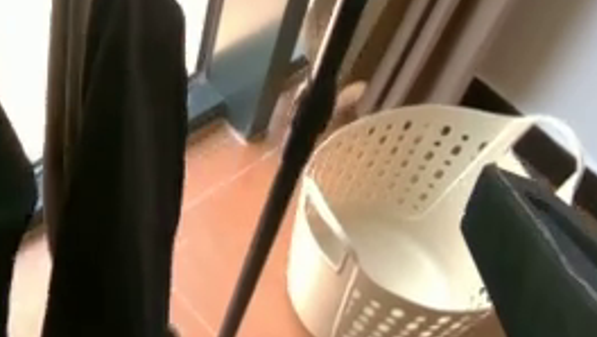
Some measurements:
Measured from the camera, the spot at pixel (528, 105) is 1.62 m away.
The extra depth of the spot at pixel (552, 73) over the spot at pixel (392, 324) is 0.35 m.
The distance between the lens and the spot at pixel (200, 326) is 1.33 m.
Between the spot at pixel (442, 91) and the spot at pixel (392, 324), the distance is 0.56 m.
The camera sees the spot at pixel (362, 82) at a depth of 1.62 m.
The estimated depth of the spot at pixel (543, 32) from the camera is 1.51 m.
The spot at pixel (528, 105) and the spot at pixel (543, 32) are 0.17 m apart.
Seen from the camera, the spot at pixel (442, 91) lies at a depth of 1.56 m.
